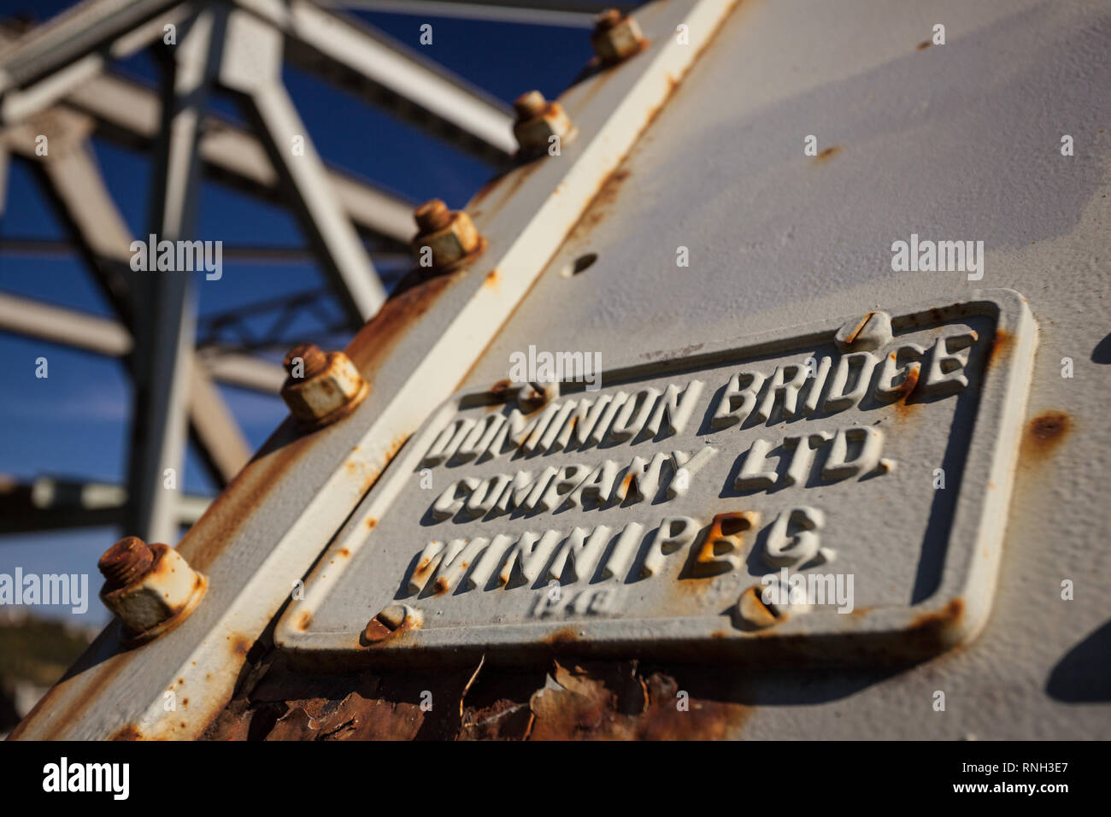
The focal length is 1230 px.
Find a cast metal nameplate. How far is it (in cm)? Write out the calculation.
Position in the image: (704, 502)
Edges: (282, 618), (1015, 435)
Span in the image = √((1015 − 282)² + (618 − 435)²) = 755 px
True span ≈ 34.5 cm
Distance = focal length × true span ÷ span in the image = 1230 × 34.5 ÷ 755 = 56.2 cm
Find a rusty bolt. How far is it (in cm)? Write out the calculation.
Position in the image: (148, 588)
Edges: (109, 548), (180, 623)
Span in the image = √((180 − 109)² + (623 − 548)²) = 103 px
True span ≈ 5.4 cm
Distance = focal length × true span ÷ span in the image = 1230 × 5.4 ÷ 103 = 64.5 cm
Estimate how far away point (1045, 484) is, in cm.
49.4
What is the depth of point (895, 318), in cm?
58.9
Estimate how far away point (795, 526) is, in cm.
52.4
